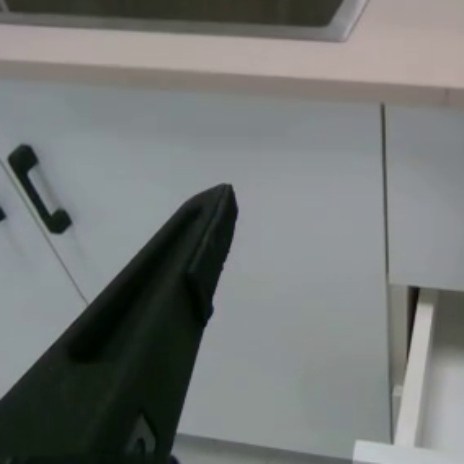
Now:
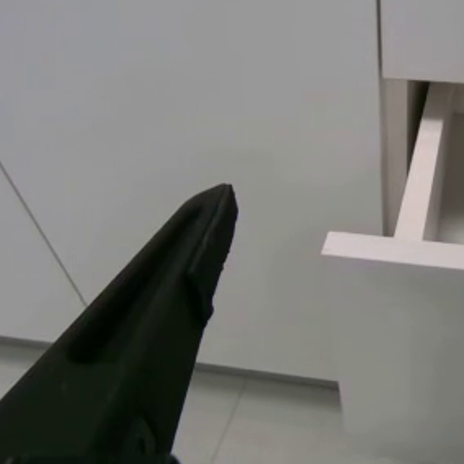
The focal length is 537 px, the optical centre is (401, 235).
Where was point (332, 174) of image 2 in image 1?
[350, 334]
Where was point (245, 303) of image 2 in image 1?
[277, 406]
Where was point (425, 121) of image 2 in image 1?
[420, 306]
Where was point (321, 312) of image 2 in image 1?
[337, 415]
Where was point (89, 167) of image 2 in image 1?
hidden
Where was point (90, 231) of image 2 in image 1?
hidden
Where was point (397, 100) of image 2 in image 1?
[399, 295]
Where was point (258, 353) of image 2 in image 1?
[285, 438]
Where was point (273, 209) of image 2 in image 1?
[304, 352]
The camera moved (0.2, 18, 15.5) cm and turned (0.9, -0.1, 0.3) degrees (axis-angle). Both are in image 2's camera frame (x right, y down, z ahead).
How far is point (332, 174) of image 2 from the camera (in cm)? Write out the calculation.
Match in image 1: (350, 334)
Lens distortion: small
With the camera's turn undone = (350, 334) rotated by (-0.9, 0.1, -0.3) degrees = (351, 343)
Parallax in y = 343 - 174 = 169 px
Pixels from centre = 343 - 235 = 108 px
Depth = (focal length × move down - pixels from centre × move ahead) / parallax = (537 × 18 - 108 × 15.5) / 169 = (9666 - 1674) / 169 = 7992 / 169 = 47.3 cm
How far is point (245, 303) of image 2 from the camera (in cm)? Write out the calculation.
Match in image 1: (277, 406)
Lens distortion: small
With the camera's turn undone = (277, 406) rotated by (-0.9, 0.1, -0.3) degrees = (278, 416)
Parallax in y = 416 - 303 = 113 px
Pixels from centre = 416 - 235 = 181 px
Depth = (focal length × move down - pixels from centre × move ahead) / parallax = (537 × 18 - 181 × 15.5) / 113 = (9666 - 2805.5) / 113 = 6860.5 / 113 = 60.7 cm
